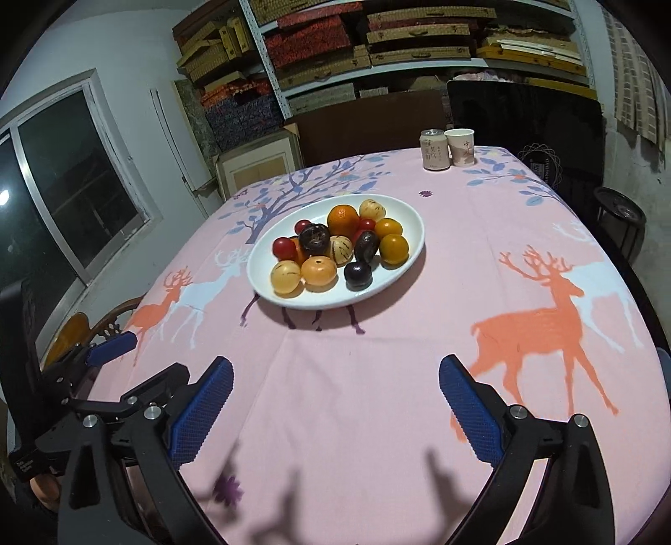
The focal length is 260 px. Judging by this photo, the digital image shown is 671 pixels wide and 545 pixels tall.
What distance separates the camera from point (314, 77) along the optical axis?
107.0 centimetres

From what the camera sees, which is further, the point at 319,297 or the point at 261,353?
the point at 319,297

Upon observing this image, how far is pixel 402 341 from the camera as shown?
0.251 meters

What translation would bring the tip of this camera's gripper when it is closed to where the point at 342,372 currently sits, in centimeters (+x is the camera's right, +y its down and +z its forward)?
(0.4, 4.9, 11.5)

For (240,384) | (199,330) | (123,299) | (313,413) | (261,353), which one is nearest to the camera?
(313,413)

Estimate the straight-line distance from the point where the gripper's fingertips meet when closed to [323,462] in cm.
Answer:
12.6

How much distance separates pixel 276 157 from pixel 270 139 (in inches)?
5.02

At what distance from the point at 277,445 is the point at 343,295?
0.604ft

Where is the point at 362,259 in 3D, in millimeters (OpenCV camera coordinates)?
(30, -32, 313)

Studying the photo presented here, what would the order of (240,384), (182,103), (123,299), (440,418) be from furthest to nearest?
(182,103), (123,299), (240,384), (440,418)

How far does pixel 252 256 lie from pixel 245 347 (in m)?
0.147

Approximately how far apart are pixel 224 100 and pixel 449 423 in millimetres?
1961

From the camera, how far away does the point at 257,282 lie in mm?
336

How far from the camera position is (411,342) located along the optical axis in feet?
0.812

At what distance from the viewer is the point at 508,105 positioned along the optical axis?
82.1 centimetres

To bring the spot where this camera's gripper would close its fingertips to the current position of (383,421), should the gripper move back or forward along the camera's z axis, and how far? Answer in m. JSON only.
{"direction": "forward", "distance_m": 0.068}

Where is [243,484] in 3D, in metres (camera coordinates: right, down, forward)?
(-0.086, 0.182, 0.173)

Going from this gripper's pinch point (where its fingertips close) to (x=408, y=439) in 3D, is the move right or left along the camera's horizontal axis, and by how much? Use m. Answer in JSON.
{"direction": "right", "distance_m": 0.057}

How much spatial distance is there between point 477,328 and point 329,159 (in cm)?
139.5

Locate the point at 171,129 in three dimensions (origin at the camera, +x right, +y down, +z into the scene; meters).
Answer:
(-1.058, -0.996, 1.167)

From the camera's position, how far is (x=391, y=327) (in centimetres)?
26.8

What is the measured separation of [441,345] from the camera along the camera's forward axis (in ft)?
0.768

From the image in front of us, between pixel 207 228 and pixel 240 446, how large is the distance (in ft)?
1.888

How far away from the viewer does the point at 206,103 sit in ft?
4.293

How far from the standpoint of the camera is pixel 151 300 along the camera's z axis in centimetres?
43.3

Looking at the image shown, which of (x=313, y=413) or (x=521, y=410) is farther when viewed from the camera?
(x=313, y=413)

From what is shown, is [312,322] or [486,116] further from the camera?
[486,116]
